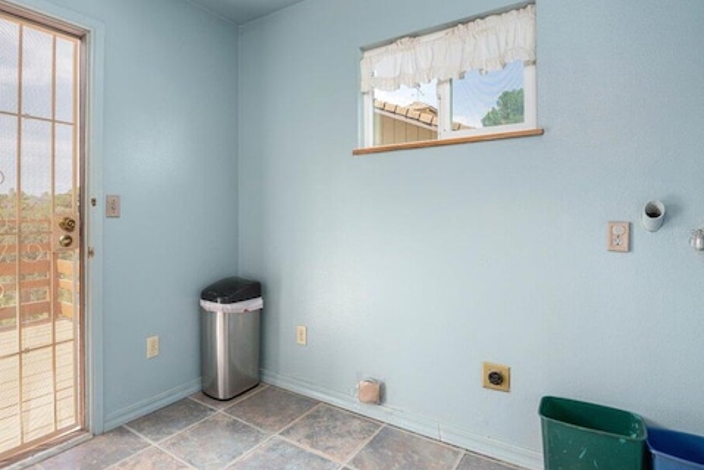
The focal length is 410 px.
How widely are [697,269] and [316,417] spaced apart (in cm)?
177

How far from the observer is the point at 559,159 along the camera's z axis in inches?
69.4

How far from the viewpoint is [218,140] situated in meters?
2.52

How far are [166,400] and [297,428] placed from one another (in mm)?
780

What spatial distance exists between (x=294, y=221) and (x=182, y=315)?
850mm

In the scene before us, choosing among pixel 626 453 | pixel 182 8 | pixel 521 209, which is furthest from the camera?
pixel 182 8

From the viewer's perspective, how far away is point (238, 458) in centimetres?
184

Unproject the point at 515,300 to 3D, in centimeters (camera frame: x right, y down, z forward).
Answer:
(70, 28, 189)

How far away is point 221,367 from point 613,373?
1876 mm

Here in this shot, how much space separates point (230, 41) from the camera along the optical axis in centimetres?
257

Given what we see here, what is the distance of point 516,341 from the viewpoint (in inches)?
74.6

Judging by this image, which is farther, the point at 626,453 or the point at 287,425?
the point at 287,425

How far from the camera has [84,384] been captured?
195cm

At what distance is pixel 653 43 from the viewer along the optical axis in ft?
5.21

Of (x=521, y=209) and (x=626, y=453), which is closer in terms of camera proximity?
(x=626, y=453)

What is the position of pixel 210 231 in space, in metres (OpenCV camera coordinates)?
(-0.89, -0.03, 2.51)

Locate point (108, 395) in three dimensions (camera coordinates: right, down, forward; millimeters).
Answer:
(-1216, 796, 2003)

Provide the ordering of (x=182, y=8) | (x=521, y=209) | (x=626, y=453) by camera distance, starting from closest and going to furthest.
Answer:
(x=626, y=453) < (x=521, y=209) < (x=182, y=8)

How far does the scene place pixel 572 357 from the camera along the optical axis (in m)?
1.80

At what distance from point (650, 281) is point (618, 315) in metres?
0.17

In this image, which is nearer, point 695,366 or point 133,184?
point 695,366

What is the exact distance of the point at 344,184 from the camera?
7.53 feet

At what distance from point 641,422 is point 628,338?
0.94 ft
